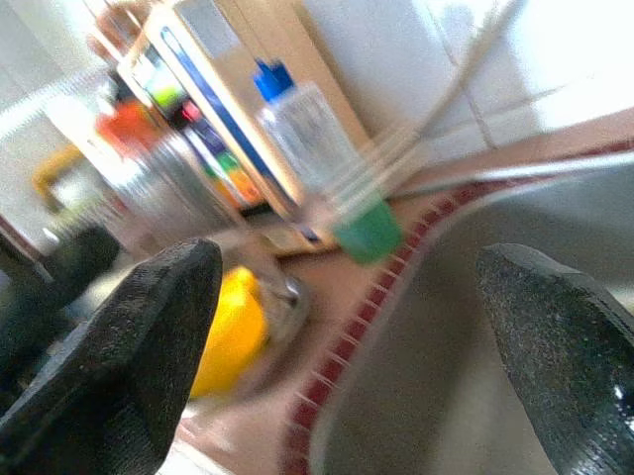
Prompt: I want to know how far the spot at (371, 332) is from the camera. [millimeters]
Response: ~314 millimeters

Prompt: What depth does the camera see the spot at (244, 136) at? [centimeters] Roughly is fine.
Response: ~37 centimeters

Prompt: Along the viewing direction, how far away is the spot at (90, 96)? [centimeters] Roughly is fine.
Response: ~50 centimeters

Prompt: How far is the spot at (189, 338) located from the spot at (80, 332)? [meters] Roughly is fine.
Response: ~0.02 meters

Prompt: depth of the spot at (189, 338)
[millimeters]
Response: ~78 millimeters

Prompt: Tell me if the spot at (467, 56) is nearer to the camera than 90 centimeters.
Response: Yep

